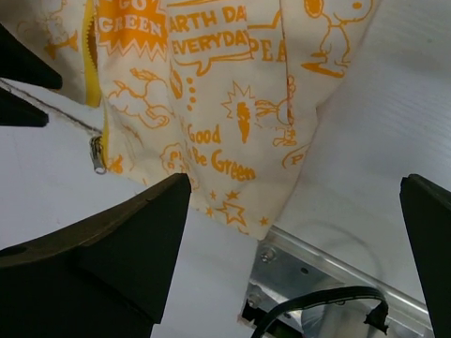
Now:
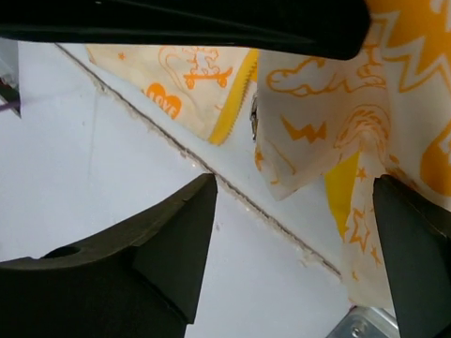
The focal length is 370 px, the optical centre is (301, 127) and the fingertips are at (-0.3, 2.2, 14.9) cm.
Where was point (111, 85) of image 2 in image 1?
[18, 87]
